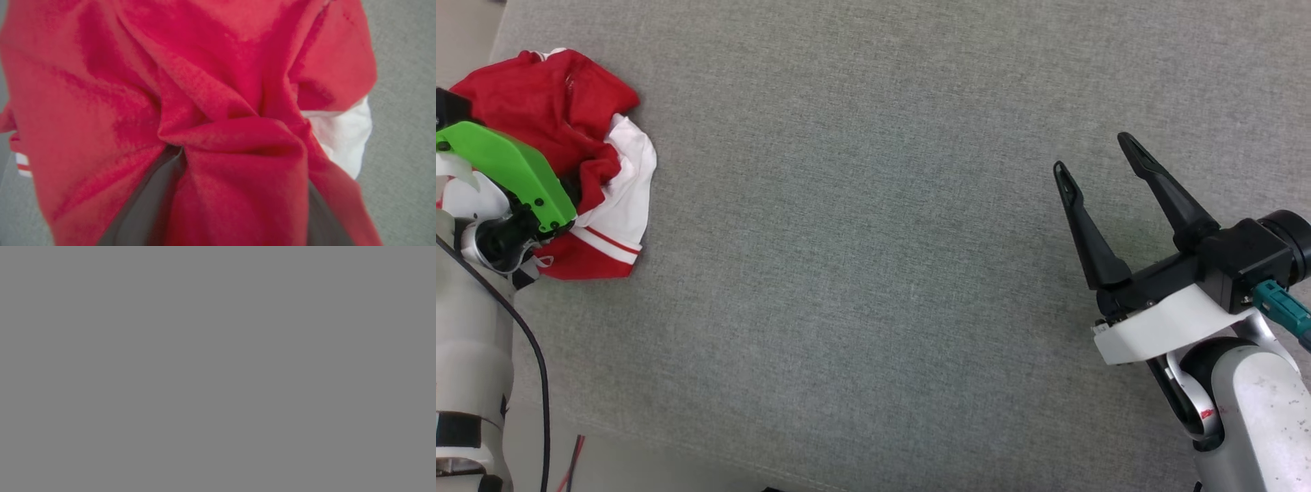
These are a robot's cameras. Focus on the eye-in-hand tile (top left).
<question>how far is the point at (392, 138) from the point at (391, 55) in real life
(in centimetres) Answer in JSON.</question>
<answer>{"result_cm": 4.9}</answer>
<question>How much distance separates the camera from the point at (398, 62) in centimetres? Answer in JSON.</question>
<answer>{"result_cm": 9.2}</answer>
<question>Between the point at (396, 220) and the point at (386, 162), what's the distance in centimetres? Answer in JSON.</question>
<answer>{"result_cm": 3.7}</answer>
